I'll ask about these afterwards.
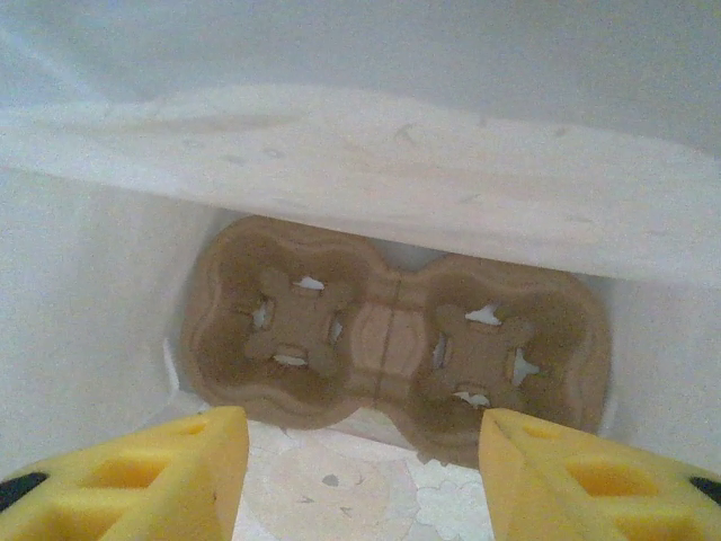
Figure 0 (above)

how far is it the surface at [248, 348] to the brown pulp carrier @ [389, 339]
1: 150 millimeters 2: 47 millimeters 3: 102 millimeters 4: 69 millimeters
3
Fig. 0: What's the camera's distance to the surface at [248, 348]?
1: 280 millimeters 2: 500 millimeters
1
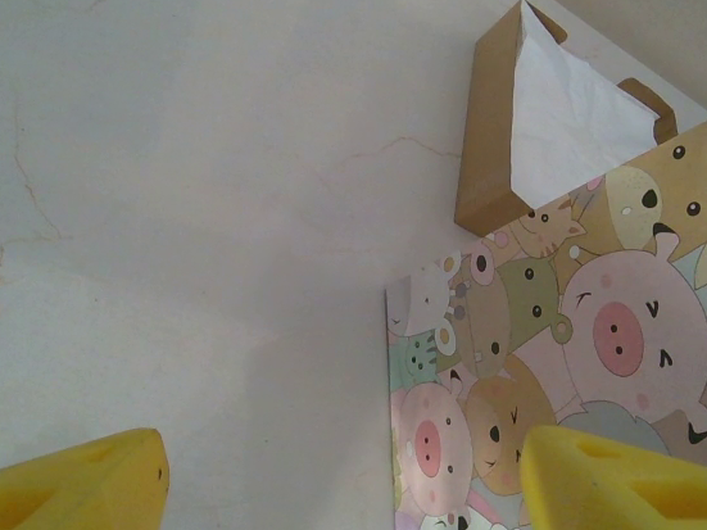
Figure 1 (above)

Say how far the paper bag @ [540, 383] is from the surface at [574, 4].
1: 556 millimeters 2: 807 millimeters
1
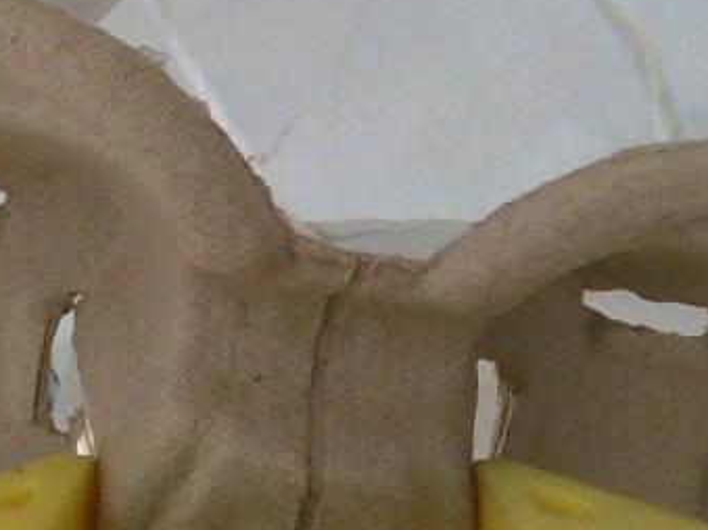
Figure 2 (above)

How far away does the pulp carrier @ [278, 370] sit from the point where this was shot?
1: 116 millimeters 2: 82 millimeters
2
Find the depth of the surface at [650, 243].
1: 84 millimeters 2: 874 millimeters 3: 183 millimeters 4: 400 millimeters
1
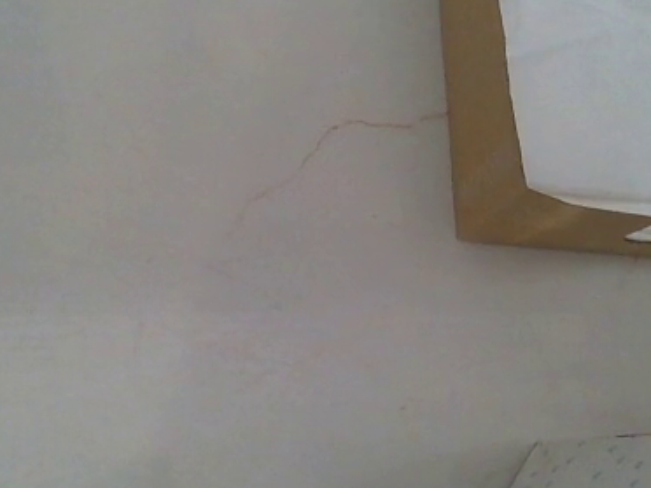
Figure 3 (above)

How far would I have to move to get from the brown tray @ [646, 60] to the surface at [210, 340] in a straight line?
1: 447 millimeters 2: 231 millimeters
2
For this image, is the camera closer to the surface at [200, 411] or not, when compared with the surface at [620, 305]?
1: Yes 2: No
1
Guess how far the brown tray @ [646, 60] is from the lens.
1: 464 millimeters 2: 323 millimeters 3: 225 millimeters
2
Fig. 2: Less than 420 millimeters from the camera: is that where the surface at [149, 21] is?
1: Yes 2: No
2
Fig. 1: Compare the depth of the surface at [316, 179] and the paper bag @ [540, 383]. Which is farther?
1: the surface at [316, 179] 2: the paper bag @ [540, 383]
1
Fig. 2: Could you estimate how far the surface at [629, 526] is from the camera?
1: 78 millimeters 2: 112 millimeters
1
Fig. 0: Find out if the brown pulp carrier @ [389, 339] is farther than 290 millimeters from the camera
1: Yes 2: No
2
